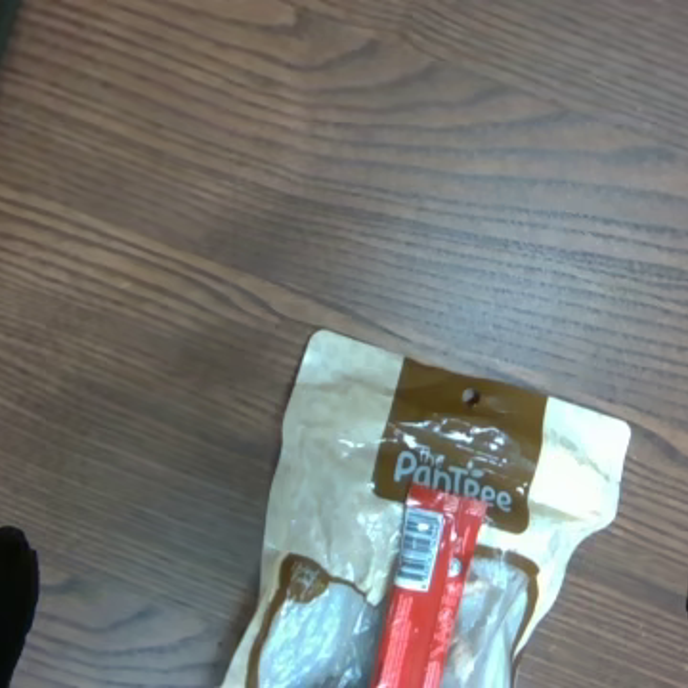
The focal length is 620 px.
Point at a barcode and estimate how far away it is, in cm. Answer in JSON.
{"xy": [421, 524], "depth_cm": 25.8}
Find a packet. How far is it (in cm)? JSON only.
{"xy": [396, 423], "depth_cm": 27.0}
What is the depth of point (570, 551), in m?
0.283
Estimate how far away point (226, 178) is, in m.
0.286
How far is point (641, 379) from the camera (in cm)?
28.9
